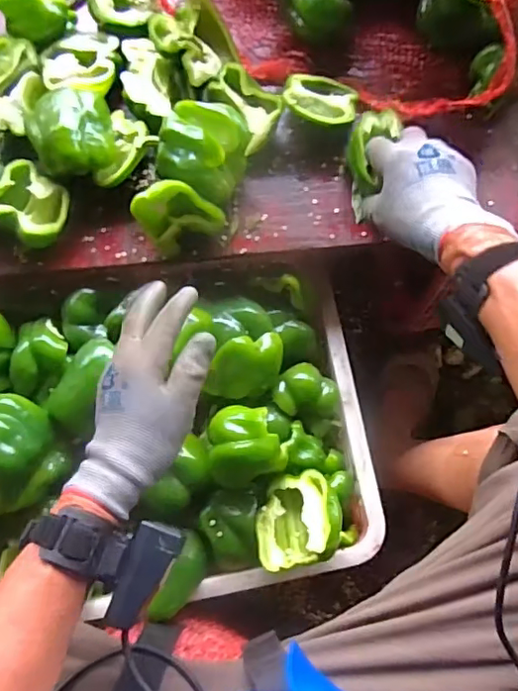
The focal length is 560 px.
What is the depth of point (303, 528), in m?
0.476
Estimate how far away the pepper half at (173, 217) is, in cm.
52.2
